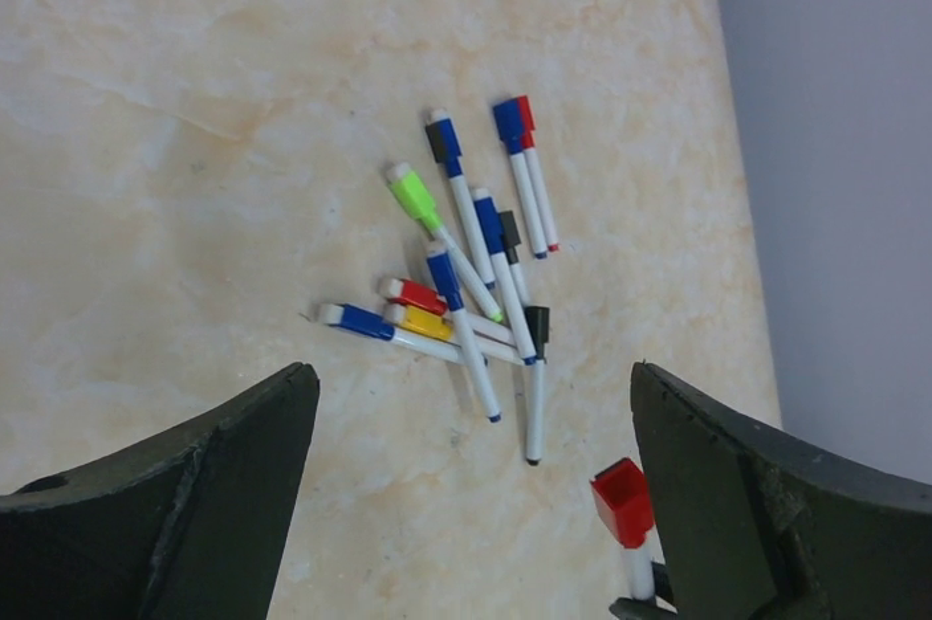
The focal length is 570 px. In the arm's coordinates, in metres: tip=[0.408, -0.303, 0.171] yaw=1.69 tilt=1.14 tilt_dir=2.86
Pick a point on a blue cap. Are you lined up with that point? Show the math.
Blue cap: pixel (439, 262)
Where the gripper would land if it went straight down: (259, 374)
Error right in the picture: about 0.090 m
Error up in the picture: about 0.061 m
Picture right, in the arm's axes = (cos(yaw), sin(yaw)) = (cos(1.69), sin(1.69)) = (-0.119, 0.993)
Picture up, in the arm's axes = (-sin(yaw), cos(yaw)) = (-0.993, -0.119)
Move = error right * picture right + error up * picture up = 0.090 * (-0.119, 0.993) + 0.061 * (-0.993, -0.119) = (-0.071, 0.082) m
Target = tip + move = (0.408, -0.303) + (-0.071, 0.082) = (0.337, -0.221) m
Distance to move = sqrt((-0.071)^2 + 0.082^2) = 0.108 m
Lined up (within 0.02 m)? 0.108 >= 0.02, so no
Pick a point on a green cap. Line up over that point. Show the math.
Green cap: pixel (412, 195)
Where the gripper would land if it went straight down: (259, 374)
Error right in the picture: about 0.075 m
Error up in the picture: about 0.097 m
Picture right, in the arm's axes = (cos(yaw), sin(yaw)) = (cos(1.69), sin(1.69)) = (-0.119, 0.993)
Picture up, in the arm's axes = (-sin(yaw), cos(yaw)) = (-0.993, -0.119)
Move = error right * picture right + error up * picture up = 0.075 * (-0.119, 0.993) + 0.097 * (-0.993, -0.119) = (-0.105, 0.063) m
Target = tip + move = (0.408, -0.303) + (-0.105, 0.063) = (0.303, -0.240) m
Distance to move = sqrt((-0.105)^2 + 0.063^2) = 0.122 m
Lined up before moving (within 0.02 m)? 0.122 >= 0.02, so no
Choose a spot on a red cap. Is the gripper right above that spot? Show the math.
Red cap: pixel (623, 504)
Where the gripper would land if it went straight down: (259, 374)
Error right in the picture: about 0.038 m
Error up in the picture: about -0.034 m
Picture right, in the arm's axes = (cos(yaw), sin(yaw)) = (cos(1.69), sin(1.69)) = (-0.119, 0.993)
Picture up, in the arm's axes = (-sin(yaw), cos(yaw)) = (-0.993, -0.119)
Move = error right * picture right + error up * picture up = 0.038 * (-0.119, 0.993) + (-0.034) * (-0.993, -0.119) = (0.029, 0.042) m
Target = tip + move = (0.408, -0.303) + (0.029, 0.042) = (0.437, -0.261) m
Distance to move = sqrt(0.029^2 + 0.042^2) = 0.051 m
Lined up (within 0.02 m)? 0.051 >= 0.02, so no
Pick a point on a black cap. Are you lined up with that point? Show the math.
Black cap: pixel (537, 314)
Where the gripper would land if it went straight down: (259, 374)
Error right in the picture: about 0.167 m
Error up in the picture: about 0.037 m
Picture right, in the arm's axes = (cos(yaw), sin(yaw)) = (cos(1.69), sin(1.69)) = (-0.119, 0.993)
Picture up, in the arm's axes = (-sin(yaw), cos(yaw)) = (-0.993, -0.119)
Move = error right * picture right + error up * picture up = 0.167 * (-0.119, 0.993) + 0.037 * (-0.993, -0.119) = (-0.057, 0.161) m
Target = tip + move = (0.408, -0.303) + (-0.057, 0.161) = (0.351, -0.142) m
Distance to move = sqrt((-0.057)^2 + 0.161^2) = 0.171 m
Lined up (within 0.02 m)? 0.171 >= 0.02, so no
